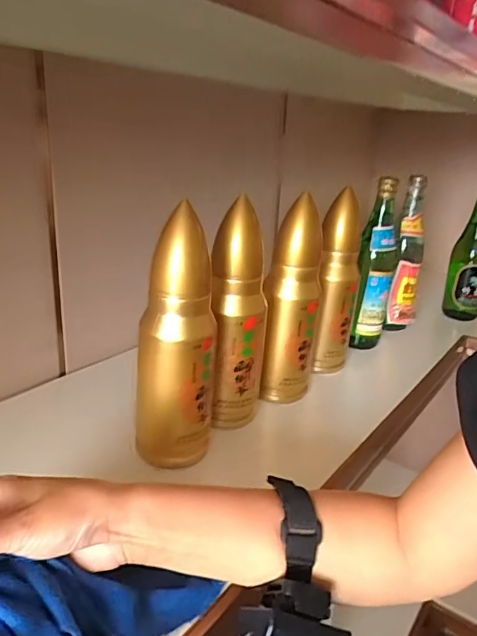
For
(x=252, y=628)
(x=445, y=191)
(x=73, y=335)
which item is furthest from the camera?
(x=445, y=191)

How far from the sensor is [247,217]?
0.500 metres

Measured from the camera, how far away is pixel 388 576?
1.102 feet

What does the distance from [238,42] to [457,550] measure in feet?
2.018

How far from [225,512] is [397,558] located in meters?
0.119

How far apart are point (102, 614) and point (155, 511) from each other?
68 mm

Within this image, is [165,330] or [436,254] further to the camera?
[436,254]

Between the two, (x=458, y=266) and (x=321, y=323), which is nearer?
(x=321, y=323)

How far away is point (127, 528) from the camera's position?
30.8 centimetres

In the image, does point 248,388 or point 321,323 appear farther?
point 321,323

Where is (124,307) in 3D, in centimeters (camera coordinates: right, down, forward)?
(-23.8, -2.3, 105.4)

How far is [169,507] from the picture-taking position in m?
0.319

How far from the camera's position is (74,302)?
959 millimetres

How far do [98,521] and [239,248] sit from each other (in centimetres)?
30.3

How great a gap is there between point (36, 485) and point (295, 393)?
365mm

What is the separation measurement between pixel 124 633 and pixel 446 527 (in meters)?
0.209

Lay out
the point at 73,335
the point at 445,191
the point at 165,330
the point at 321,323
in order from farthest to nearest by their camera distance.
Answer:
the point at 445,191
the point at 73,335
the point at 321,323
the point at 165,330

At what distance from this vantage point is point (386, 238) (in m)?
0.730

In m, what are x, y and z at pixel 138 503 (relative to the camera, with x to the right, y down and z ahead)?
(-0.061, 0.114, 0.312)

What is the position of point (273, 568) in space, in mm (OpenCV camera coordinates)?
(22, 162, 327)

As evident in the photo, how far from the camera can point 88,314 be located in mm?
1002

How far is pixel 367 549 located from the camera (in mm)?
337

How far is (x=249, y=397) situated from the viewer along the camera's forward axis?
21.60 inches
